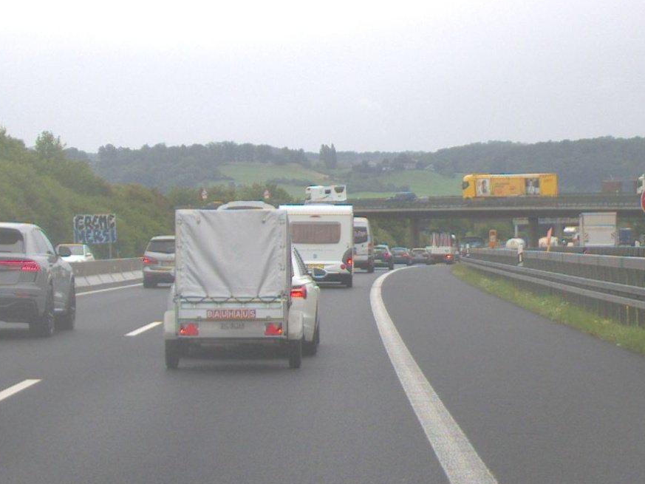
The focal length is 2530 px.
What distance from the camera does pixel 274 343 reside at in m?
28.5

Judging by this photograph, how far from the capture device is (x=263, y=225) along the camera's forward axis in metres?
27.6

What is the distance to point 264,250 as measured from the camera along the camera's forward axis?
27571mm

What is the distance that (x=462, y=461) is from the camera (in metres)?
16.9

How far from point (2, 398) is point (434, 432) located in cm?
511

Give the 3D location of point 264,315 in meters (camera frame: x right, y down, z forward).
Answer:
(-0.62, 0.80, 27.52)

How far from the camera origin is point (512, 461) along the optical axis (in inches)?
669

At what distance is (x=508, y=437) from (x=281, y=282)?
873 centimetres

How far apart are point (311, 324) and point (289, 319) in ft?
9.28

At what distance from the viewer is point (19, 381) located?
25575 millimetres

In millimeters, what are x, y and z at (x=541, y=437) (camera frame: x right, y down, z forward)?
(1655, 1465, 19085)

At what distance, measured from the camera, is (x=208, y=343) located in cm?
2824

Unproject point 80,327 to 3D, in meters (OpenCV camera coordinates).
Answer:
(-3.82, 1.34, 39.90)

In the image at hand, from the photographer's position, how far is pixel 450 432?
19407 millimetres

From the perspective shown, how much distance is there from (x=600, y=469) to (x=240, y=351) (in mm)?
11356

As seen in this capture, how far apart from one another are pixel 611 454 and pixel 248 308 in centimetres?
1035

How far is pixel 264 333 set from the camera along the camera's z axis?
27.6 meters
